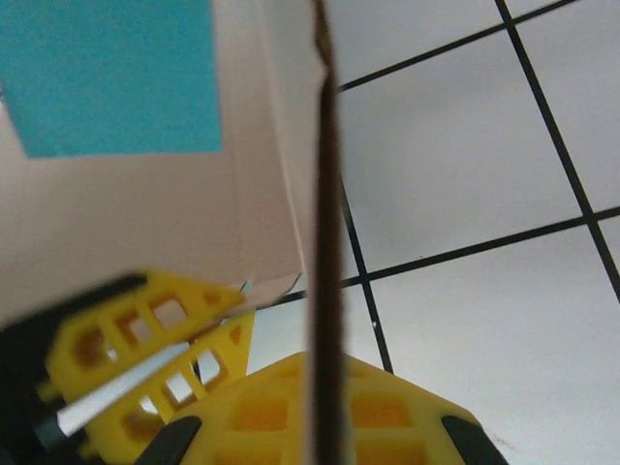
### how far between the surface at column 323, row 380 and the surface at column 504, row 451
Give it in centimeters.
12.8 cm

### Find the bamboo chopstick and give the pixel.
I don't see a bamboo chopstick.

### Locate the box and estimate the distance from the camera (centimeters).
column 145, row 223, 20.4 cm

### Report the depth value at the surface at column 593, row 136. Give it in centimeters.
16.5 cm

